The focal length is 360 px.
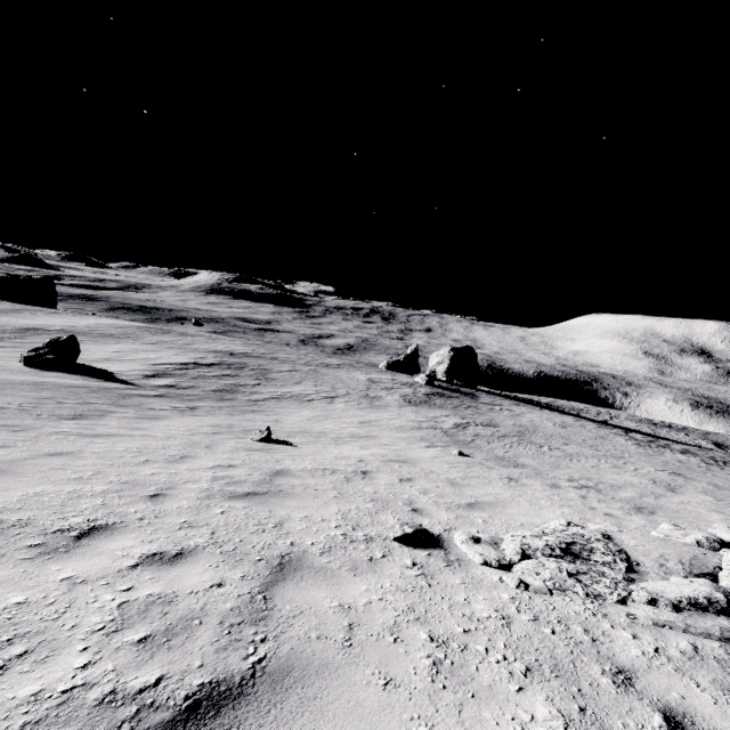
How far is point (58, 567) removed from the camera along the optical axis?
10.4ft

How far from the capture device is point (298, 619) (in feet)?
9.41

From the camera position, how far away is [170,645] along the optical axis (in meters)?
2.42

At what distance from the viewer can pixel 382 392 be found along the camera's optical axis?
30.8 metres

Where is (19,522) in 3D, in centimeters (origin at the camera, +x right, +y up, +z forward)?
(-372, -170, 393)

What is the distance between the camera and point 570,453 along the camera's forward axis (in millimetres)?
16734

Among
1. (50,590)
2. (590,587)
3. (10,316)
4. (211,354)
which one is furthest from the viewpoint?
(10,316)

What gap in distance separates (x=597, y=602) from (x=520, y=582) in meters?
0.70

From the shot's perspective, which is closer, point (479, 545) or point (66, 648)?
point (66, 648)

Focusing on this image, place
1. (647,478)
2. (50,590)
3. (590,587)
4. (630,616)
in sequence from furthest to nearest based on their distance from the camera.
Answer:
(647,478) > (590,587) > (630,616) > (50,590)

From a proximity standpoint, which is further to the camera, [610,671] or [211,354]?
[211,354]

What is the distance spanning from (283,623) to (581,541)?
12.9 feet

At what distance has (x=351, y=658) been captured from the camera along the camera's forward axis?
8.24 ft

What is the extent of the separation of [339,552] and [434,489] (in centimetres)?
422

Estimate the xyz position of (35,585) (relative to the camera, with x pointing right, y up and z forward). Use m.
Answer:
(-2.59, -1.74, 2.88)

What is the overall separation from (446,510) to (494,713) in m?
4.43

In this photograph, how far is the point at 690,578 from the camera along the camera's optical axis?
4000 mm

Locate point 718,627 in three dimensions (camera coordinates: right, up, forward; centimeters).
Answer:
(314, -234, 324)

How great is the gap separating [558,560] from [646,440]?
30.1m

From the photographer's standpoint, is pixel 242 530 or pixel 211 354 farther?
pixel 211 354

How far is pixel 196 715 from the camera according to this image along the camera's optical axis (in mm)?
1933

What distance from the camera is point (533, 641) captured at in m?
2.94

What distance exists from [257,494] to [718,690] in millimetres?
5595
